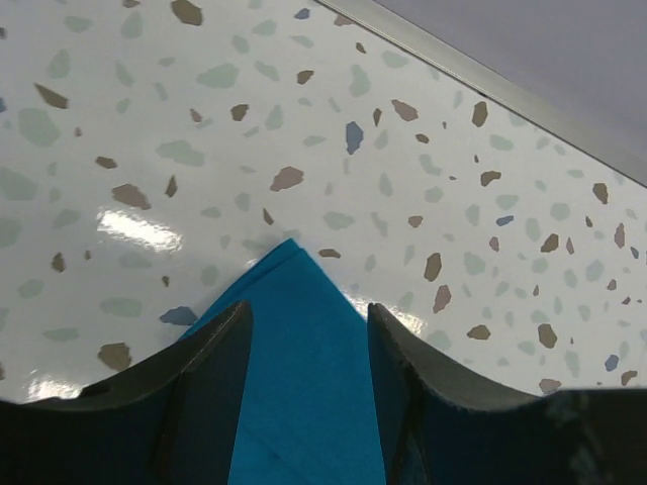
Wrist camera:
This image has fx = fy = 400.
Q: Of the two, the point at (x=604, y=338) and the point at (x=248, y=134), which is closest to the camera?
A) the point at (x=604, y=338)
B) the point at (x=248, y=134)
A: B)
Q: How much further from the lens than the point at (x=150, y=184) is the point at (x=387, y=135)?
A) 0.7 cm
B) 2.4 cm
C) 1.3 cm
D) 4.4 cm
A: D)
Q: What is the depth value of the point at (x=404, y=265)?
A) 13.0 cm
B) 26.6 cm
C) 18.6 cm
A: B)
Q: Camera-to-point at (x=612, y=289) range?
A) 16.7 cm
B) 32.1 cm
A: B)
